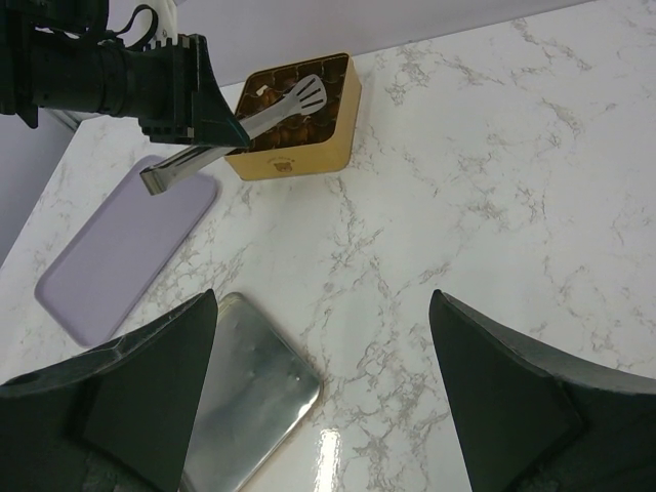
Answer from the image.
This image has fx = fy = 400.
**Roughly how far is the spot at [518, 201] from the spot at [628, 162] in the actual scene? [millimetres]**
117 mm

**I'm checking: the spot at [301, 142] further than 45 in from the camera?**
Nope

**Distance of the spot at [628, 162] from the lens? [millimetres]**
422 mm

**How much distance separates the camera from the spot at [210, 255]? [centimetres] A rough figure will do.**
57 cm

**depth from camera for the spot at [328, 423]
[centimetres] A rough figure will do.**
40 cm

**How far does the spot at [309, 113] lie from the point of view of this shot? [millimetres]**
529 mm

